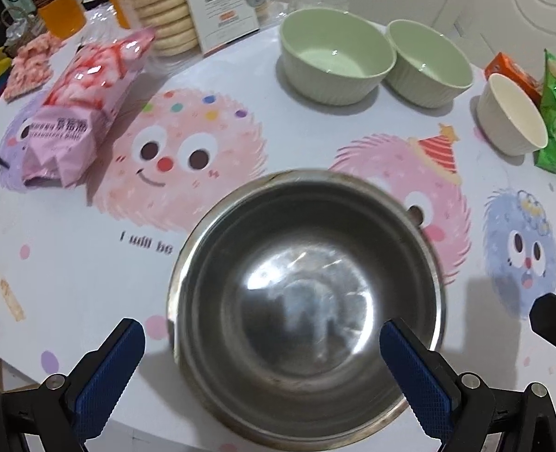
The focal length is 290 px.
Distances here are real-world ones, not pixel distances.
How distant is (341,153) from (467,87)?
0.17m

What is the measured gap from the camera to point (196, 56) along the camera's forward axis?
282 mm

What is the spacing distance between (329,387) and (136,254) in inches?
7.58

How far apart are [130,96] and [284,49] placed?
17.5 cm

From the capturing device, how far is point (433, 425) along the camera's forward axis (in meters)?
0.06

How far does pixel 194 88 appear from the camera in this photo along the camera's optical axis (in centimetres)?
27.0

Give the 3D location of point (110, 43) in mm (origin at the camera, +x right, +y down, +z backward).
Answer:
(-153, -175, -192)

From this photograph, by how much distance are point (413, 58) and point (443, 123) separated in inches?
4.06

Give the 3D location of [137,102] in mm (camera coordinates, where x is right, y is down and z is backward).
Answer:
(-150, -136, -261)

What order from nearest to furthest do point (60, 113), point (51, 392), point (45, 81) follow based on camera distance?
point (51, 392) < point (60, 113) < point (45, 81)

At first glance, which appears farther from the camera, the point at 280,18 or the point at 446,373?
the point at 280,18

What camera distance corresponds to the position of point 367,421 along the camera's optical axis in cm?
14.9

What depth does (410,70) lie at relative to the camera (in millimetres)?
239

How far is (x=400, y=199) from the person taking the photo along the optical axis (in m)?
0.25

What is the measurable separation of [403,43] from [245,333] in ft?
1.23

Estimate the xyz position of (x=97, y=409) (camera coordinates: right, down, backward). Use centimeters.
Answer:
(-5.4, 5.5, -6.0)

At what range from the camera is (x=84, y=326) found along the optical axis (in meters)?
0.20

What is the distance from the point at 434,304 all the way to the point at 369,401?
8.2 cm

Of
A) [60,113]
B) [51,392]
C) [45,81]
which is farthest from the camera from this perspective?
[45,81]

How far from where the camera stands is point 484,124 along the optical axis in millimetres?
281

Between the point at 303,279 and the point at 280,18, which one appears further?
the point at 280,18

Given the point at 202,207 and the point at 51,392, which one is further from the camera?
the point at 202,207

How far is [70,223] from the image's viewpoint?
22.0 centimetres
